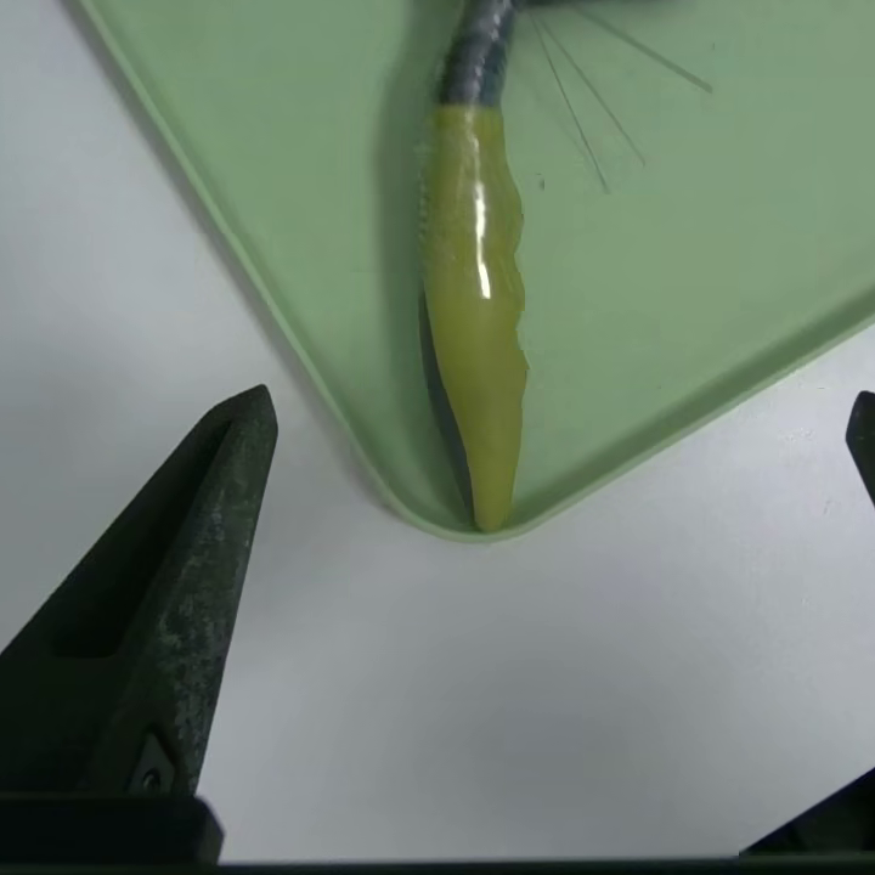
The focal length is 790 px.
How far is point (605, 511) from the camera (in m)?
0.251
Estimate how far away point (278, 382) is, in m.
0.236
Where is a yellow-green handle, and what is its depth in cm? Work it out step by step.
Location: (472, 317)
Endpoints: (468, 105), (481, 529)
Span in the image = √((481 − 468)² + (529 − 105)²) = 424 px
Real span ≈ 11.4 cm
Distance from the camera = focal length × real span ÷ span in the image = 790 × 11.4 ÷ 424 = 21.2 cm
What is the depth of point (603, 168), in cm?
23.9
